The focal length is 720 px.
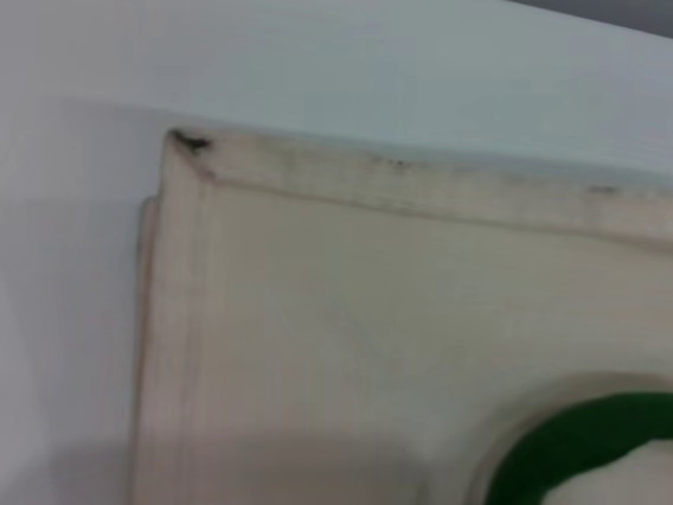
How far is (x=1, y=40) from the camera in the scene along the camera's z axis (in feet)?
0.817

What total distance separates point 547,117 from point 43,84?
20.2 centimetres

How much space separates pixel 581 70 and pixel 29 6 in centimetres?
23.1

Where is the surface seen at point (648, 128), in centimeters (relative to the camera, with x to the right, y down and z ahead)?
(14.1, -5.6, 33.1)

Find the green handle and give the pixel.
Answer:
(578,447)

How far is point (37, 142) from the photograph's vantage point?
0.247m

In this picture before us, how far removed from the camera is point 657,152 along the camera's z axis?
1.065ft

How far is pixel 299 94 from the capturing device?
0.916ft

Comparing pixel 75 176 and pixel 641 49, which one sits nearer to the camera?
pixel 75 176

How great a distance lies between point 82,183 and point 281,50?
0.093 m

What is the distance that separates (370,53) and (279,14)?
0.130 ft

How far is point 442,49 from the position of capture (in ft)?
1.015

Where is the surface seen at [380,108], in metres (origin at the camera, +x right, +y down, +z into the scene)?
(0.018, -0.057, 0.289)

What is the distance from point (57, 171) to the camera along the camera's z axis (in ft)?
0.803

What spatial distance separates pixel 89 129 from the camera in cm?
25.0

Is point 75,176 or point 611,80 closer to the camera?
point 75,176

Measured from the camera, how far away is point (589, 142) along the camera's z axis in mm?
316
